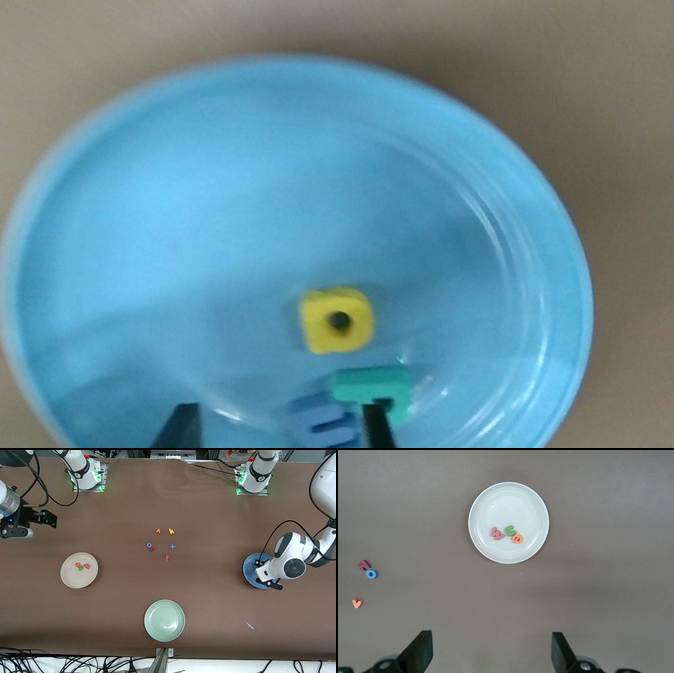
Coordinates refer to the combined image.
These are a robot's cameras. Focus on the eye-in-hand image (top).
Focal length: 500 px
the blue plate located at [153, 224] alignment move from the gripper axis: Left: 4.3 centimeters, up: 6.8 centimeters.
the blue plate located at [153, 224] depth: 16.8 centimeters.
